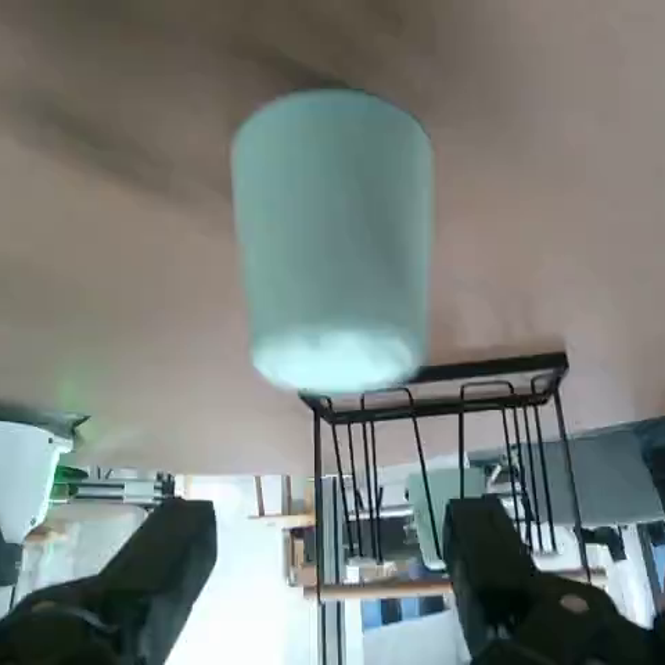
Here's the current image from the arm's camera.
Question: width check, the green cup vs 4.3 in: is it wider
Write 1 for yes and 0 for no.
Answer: 0

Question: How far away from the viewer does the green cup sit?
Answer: Maybe 6.2 in.

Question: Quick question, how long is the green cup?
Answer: Around 3.9 in long.

